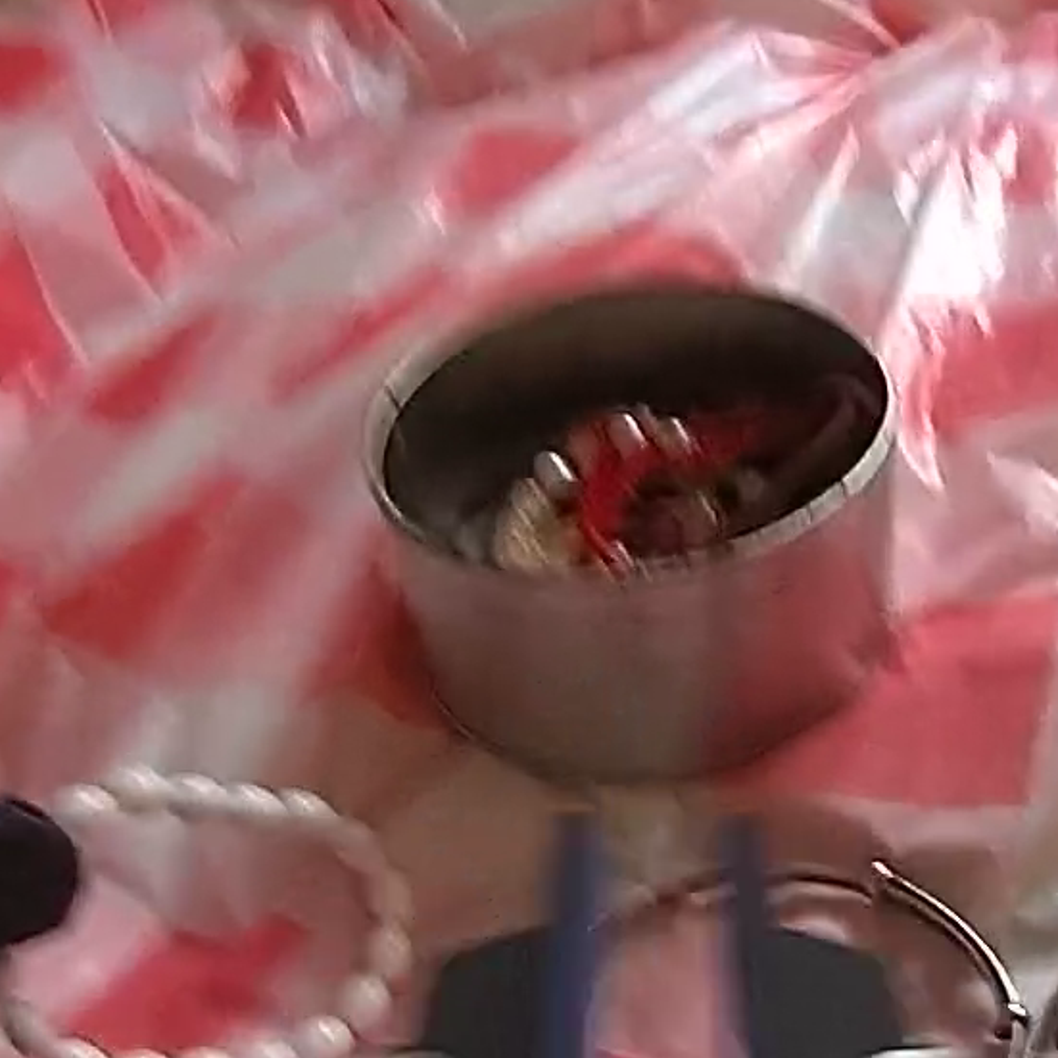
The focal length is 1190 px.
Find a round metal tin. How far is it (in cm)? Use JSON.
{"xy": [640, 588], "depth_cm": 18.1}
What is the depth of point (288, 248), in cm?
40.0
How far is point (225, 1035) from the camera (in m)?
0.18
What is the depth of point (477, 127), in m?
0.43
